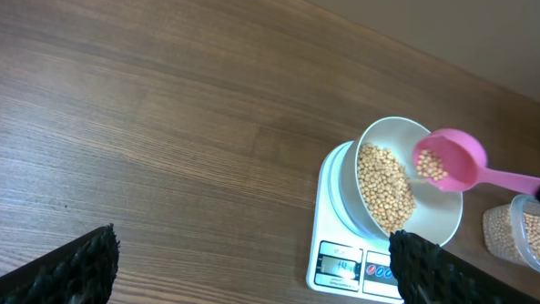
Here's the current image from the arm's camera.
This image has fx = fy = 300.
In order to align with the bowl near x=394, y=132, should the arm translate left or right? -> right
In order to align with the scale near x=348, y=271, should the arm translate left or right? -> right
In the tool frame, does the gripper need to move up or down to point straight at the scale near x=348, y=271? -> down
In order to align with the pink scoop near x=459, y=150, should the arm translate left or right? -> right
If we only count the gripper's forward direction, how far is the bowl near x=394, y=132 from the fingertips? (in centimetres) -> approximately 30.6 cm
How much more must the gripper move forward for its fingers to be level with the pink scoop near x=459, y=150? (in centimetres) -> approximately 21.0 cm
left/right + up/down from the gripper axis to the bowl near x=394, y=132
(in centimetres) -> right: 18.7 cm; down: 9.9 cm
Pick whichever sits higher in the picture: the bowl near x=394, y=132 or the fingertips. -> the bowl near x=394, y=132
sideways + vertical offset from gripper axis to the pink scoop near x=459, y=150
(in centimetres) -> right: 21.4 cm; down: 7.7 cm
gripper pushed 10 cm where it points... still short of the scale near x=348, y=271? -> yes
